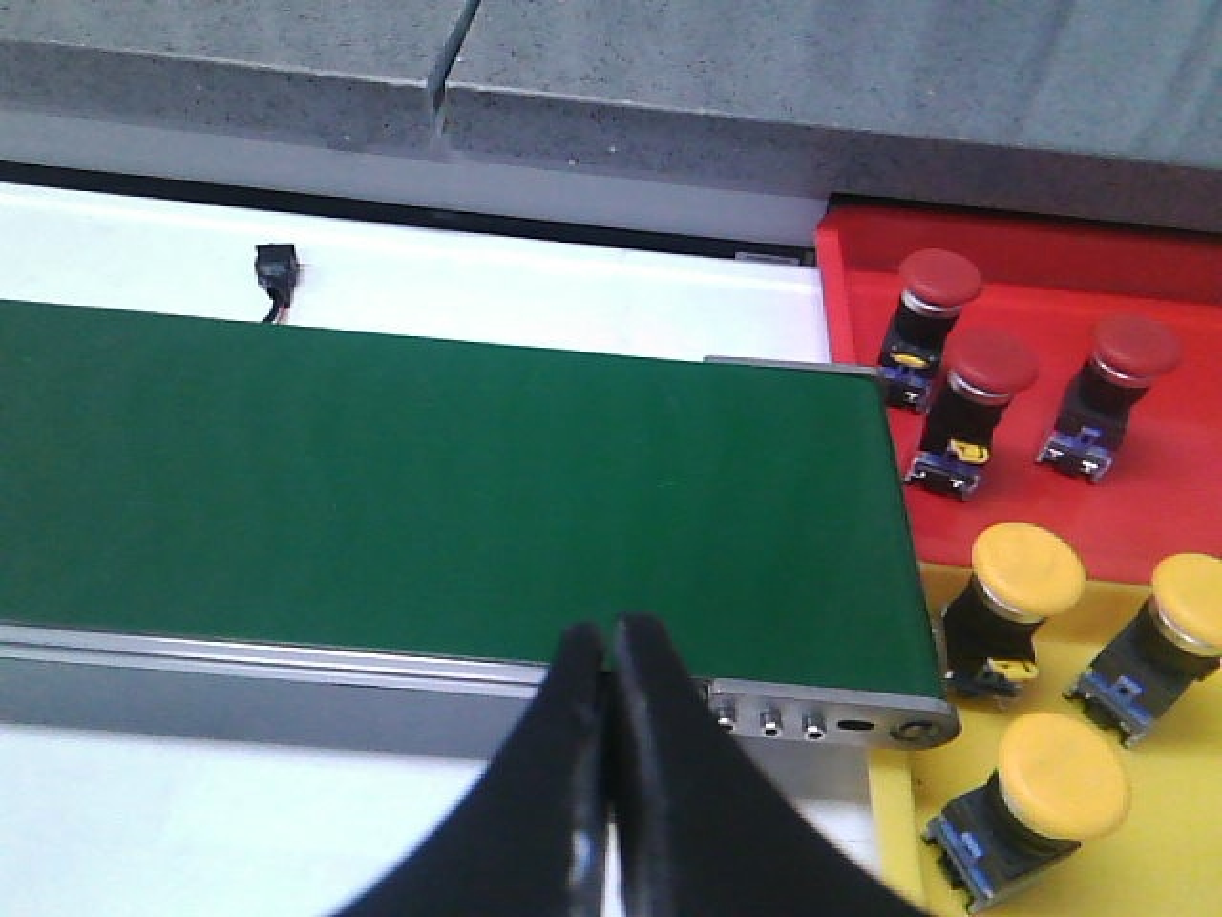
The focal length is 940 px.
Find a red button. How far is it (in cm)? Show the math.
Location: (940, 276)
Opposite edges: (902, 277), (980, 277)
Apparent size = 980 - 902 = 78 px
True size ≈ 3.5 cm
Distance from the camera = focal length · true size / apparent size = 940 · 3.5 / 78 = 42.2 cm
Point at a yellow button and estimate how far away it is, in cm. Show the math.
Location: (1062, 774)
Opposite edges: (999, 776), (1125, 776)
Apparent size = 1125 - 999 = 126 px
True size ≈ 3.5 cm
Distance from the camera = focal length · true size / apparent size = 940 · 3.5 / 126 = 26.1 cm
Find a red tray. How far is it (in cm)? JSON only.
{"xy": [1054, 276], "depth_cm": 55.1}
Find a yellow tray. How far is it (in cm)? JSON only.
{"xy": [1156, 868], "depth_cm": 33.3}
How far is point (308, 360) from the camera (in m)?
0.383
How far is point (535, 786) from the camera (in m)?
0.077
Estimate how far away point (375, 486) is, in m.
0.344
